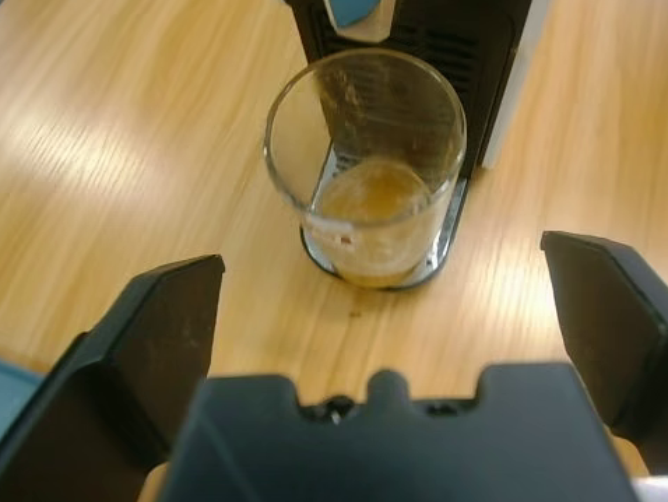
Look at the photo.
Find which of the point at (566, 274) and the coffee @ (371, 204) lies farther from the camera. the coffee @ (371, 204)
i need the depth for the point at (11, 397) approximately 24.5 centimetres
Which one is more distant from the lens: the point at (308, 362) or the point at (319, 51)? the point at (308, 362)
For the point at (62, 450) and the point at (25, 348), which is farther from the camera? the point at (25, 348)
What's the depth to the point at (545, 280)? approximately 22.8 centimetres
